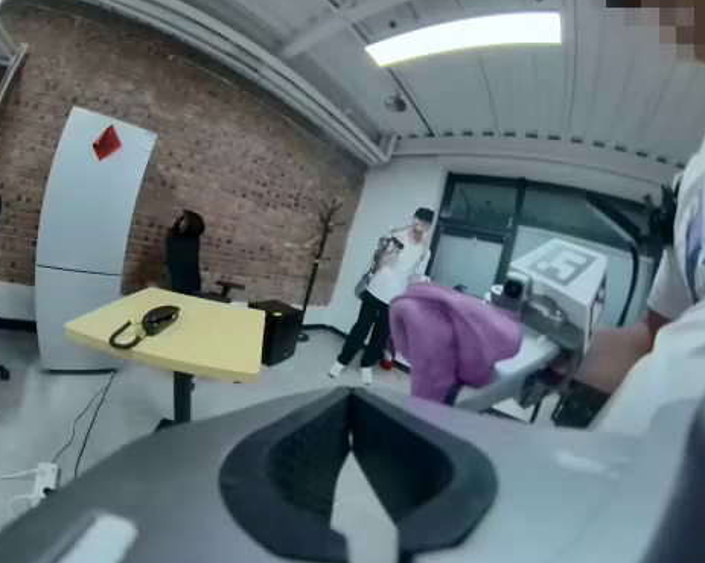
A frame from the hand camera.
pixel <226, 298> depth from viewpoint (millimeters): 1262
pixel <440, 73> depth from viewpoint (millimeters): 1518
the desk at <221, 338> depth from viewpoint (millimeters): 691
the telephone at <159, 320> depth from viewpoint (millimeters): 558
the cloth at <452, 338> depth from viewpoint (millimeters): 142
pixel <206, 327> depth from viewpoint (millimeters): 723
